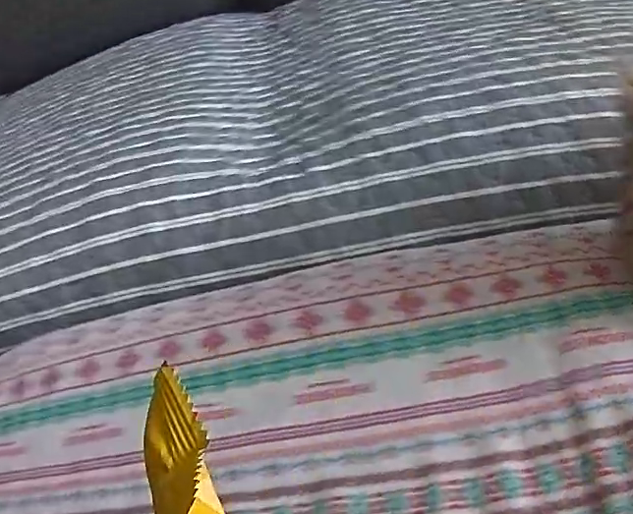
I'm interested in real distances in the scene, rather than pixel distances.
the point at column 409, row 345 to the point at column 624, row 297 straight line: 12.7 cm
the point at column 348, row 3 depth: 66.9 cm
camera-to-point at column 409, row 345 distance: 31.6 cm
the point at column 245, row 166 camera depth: 42.9 cm
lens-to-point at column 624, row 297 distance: 30.7 cm
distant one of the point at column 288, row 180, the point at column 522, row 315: the point at column 288, row 180
